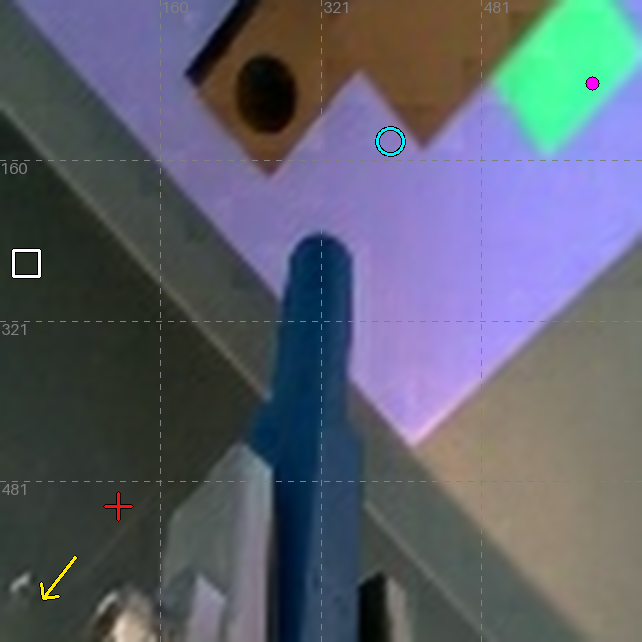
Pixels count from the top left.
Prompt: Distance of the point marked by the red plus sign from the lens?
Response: 33 cm

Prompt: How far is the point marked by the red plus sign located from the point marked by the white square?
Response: 8 cm

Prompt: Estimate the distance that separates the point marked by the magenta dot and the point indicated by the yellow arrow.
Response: 21 cm

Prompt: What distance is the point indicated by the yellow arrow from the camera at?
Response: 30 cm

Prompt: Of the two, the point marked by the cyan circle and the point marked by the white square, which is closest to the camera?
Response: the point marked by the cyan circle

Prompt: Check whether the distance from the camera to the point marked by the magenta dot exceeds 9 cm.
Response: yes

